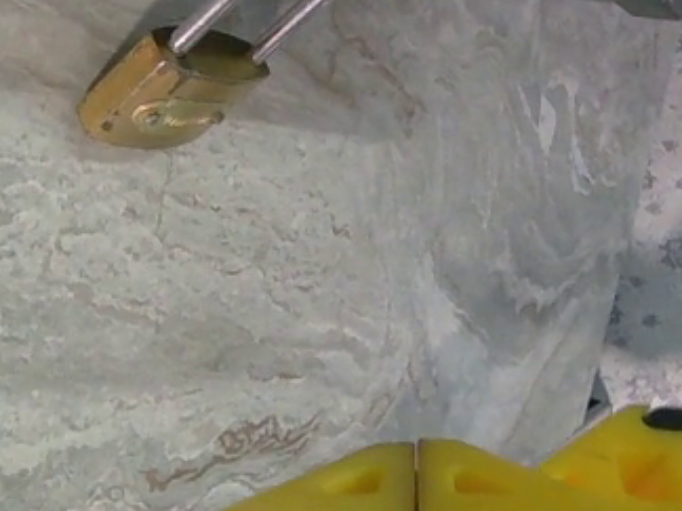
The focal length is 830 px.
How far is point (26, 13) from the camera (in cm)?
14.9
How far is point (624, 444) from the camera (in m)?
0.139
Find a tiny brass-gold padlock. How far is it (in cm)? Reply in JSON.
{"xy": [158, 101], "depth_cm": 15.6}
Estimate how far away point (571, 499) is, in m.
0.075
